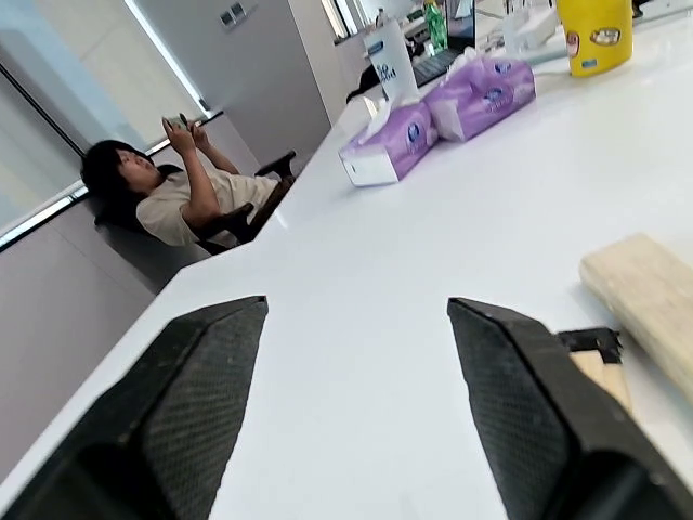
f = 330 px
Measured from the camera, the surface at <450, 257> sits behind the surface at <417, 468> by 112 millimetres.
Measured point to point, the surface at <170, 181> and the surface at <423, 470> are 1470 millimetres apart.
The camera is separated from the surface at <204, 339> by 66 millimetres.
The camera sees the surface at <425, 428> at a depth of 180 millimetres.
